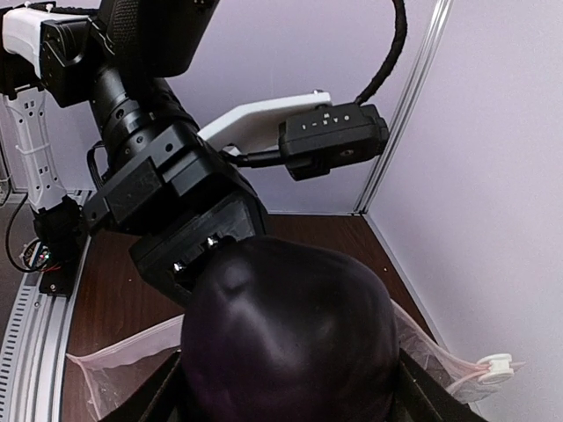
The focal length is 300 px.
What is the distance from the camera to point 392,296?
621 mm

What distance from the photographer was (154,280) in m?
0.13

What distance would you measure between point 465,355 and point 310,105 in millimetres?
618

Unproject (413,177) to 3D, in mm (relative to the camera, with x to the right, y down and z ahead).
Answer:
(319, -80, 696)

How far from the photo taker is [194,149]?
10.8 cm

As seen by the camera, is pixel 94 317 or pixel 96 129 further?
pixel 96 129

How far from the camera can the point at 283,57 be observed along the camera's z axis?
564 millimetres

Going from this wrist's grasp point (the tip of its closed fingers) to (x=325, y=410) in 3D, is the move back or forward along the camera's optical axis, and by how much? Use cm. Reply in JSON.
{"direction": "back", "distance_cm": 3.3}

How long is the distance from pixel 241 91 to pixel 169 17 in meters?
0.50

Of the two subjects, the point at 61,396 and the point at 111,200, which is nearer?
the point at 111,200

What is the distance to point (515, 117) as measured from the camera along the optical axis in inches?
16.64

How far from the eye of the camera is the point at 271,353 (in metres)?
0.06

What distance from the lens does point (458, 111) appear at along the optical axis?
553 mm

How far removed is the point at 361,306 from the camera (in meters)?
0.07

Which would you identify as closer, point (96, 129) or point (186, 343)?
point (186, 343)

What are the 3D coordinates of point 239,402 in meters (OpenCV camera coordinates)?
(-0.011, 0.048, 0.063)

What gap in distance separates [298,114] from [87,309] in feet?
1.64

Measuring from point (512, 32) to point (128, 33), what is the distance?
648mm

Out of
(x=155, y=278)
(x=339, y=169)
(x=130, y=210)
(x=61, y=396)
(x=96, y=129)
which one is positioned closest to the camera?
(x=130, y=210)

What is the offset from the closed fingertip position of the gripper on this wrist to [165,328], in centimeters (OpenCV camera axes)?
(-6.6, 0.9, 5.0)

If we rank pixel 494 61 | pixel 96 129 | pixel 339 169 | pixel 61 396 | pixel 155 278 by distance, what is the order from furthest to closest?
pixel 339 169, pixel 96 129, pixel 494 61, pixel 61 396, pixel 155 278

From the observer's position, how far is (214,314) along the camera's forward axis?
0.233 feet

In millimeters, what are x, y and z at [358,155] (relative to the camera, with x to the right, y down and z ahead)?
(36, -27, 145)

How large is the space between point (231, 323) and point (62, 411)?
0.46m

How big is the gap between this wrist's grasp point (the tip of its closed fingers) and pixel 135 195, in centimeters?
8.6

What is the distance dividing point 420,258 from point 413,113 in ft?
1.19

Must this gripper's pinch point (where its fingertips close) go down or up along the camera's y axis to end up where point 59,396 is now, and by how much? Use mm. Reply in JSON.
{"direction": "down", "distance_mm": 223}
